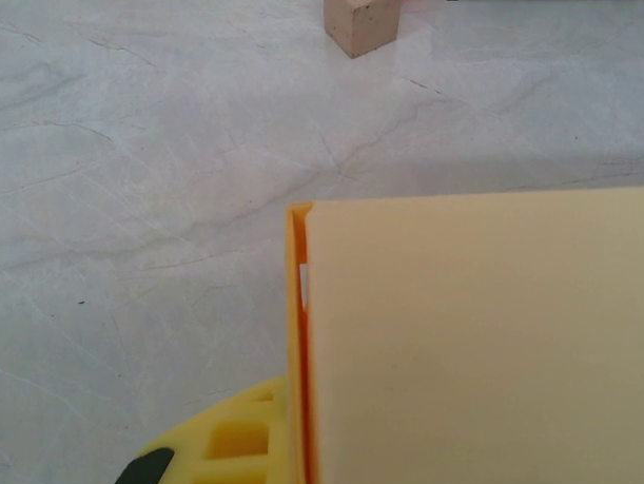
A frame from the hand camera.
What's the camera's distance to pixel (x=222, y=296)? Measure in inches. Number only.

6.7

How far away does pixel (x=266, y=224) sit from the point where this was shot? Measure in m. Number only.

0.183

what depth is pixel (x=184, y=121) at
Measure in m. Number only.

0.213

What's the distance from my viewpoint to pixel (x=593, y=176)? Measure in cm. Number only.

18.6

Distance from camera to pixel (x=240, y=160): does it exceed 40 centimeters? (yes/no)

No

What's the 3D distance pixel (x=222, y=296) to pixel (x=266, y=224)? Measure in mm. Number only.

37

